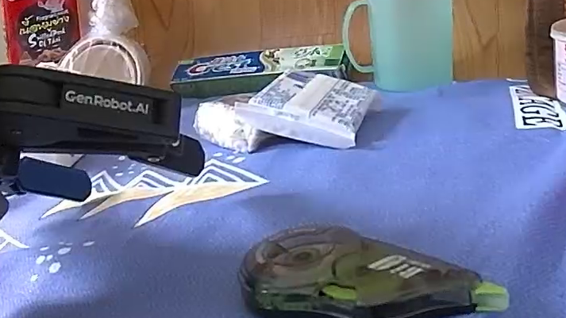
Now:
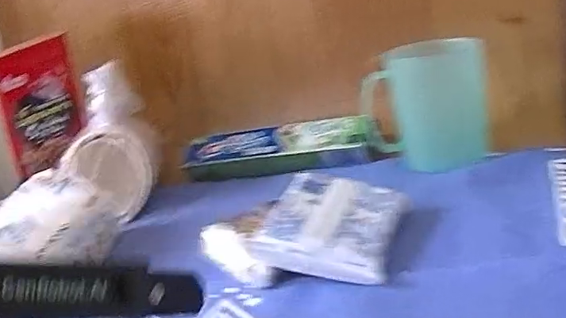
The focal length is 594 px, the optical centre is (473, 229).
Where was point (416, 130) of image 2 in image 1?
[389, 53]
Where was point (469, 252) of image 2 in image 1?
[433, 130]
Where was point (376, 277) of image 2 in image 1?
[351, 140]
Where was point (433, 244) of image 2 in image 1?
[402, 127]
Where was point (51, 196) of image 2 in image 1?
hidden
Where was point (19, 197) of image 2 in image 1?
hidden
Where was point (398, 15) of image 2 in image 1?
out of view
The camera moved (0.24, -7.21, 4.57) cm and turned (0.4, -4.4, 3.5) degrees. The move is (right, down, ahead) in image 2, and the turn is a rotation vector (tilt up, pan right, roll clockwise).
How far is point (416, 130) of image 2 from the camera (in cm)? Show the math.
Match in image 1: (389, 53)
Lens distortion: too large to triangulate
Estimated depth: about 48.2 cm
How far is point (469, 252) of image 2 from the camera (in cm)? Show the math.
Match in image 1: (433, 130)
Lens distortion: small
Without the rotation = (433, 130) rotated by (-0.4, 4.4, -3.5) degrees = (473, 136)
Parallax in y = 136 - 252 = -116 px
Pixels from centre = 136 - 229 = -93 px
Depth = (focal length * move down - pixels from centre * move ahead) / parallax = (594 * (-7.21) - (-93) * 4.57) / (-116) = (-4282.74 - (-425.01)) / (-116) = -3857.73 / (-116) = 33.3 cm
